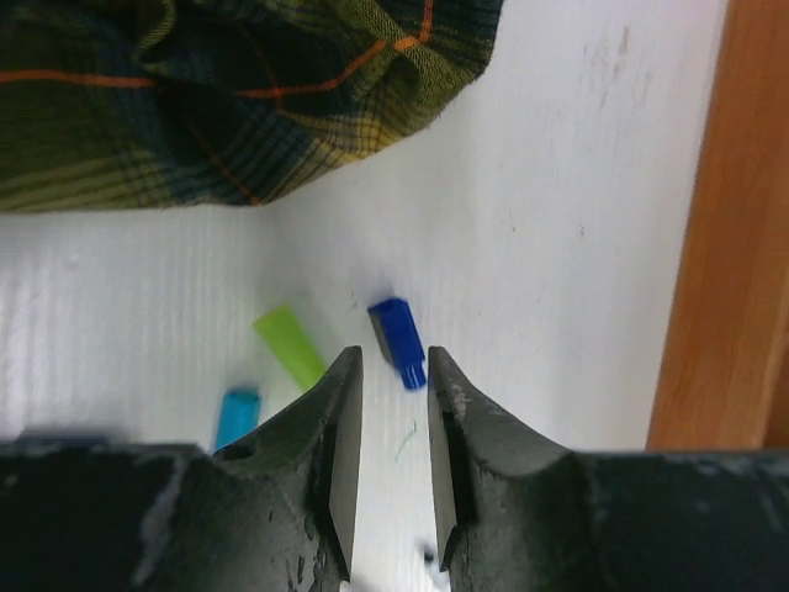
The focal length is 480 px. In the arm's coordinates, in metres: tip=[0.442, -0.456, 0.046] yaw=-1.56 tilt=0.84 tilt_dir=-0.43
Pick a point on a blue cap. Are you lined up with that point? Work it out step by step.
Blue cap: pixel (392, 321)
Going straight down, the gripper lands at: (370, 343)
Gap right in the picture ≈ 0.007 m
Gap up in the picture ≈ 0.008 m
Picture right, in the arm's axes = (cos(yaw), sin(yaw)) = (cos(-1.56), sin(-1.56)) = (0.011, -1.000)
Picture up, in the arm's axes = (-sin(yaw), cos(yaw)) = (1.000, 0.011)
Move = gap right · picture right + gap up · picture up = 0.007 · (0.011, -1.000) + 0.008 · (1.000, 0.011) = (0.008, -0.007) m
Target = tip + move = (0.442, -0.456) + (0.008, -0.007) = (0.450, -0.463) m
Length of the move = √(0.008² + (-0.007)²) = 0.011 m
Lined up (within 0.02 m)? 0.011 < 0.02, so yes
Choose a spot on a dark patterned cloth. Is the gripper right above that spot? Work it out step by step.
Dark patterned cloth: pixel (141, 104)
Going straight down, the gripper lands at: (370, 343)
Gap right in the picture ≈ -0.064 m
Gap up in the picture ≈ 0.069 m
Picture right, in the arm's axes = (cos(yaw), sin(yaw)) = (cos(-1.56), sin(-1.56)) = (0.011, -1.000)
Picture up, in the arm's axes = (-sin(yaw), cos(yaw)) = (1.000, 0.011)
Move = gap right · picture right + gap up · picture up = -0.064 · (0.011, -1.000) + 0.069 · (1.000, 0.011) = (0.068, 0.065) m
Target = tip + move = (0.442, -0.456) + (0.068, 0.065) = (0.510, -0.391) m
Length of the move = √(0.068² + 0.065²) = 0.094 m
Lined up (within 0.02 m)? 0.094 ≥ 0.02, so no
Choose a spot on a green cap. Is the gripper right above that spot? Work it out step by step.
Green cap: pixel (277, 326)
Going straight down, the gripper lands at: (370, 343)
Gap right in the picture ≈ -0.033 m
Gap up in the picture ≈ 0.010 m
Picture right, in the arm's axes = (cos(yaw), sin(yaw)) = (cos(-1.56), sin(-1.56)) = (0.011, -1.000)
Picture up, in the arm's axes = (-sin(yaw), cos(yaw)) = (1.000, 0.011)
Move = gap right · picture right + gap up · picture up = -0.033 · (0.011, -1.000) + 0.010 · (1.000, 0.011) = (0.010, 0.033) m
Target = tip + move = (0.442, -0.456) + (0.010, 0.033) = (0.452, -0.423) m
Length of the move = √(0.010² + 0.033²) = 0.034 m
Lined up (within 0.02 m)? 0.034 ≥ 0.02, so no
